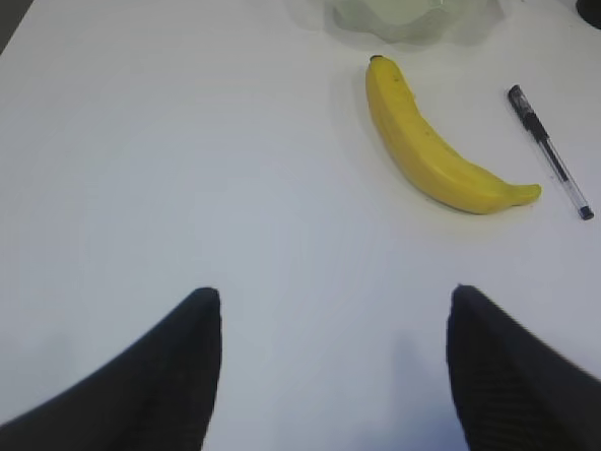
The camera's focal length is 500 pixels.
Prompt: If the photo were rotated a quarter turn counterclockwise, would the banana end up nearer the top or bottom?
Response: top

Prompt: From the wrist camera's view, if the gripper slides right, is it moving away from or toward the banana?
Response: toward

